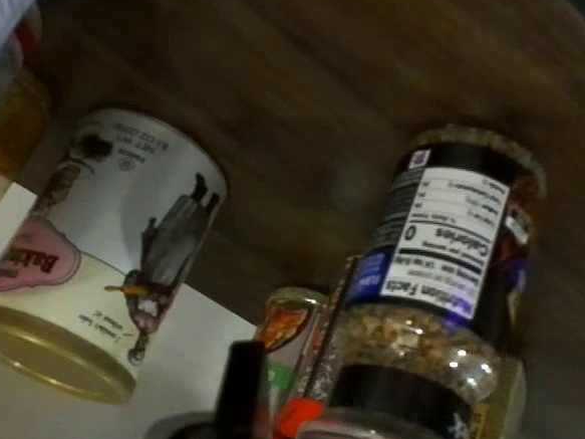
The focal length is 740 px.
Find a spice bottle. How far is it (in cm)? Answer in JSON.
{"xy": [437, 283], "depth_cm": 21.3}
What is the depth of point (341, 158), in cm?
27.7
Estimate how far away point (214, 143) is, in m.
0.298
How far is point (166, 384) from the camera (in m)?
0.532
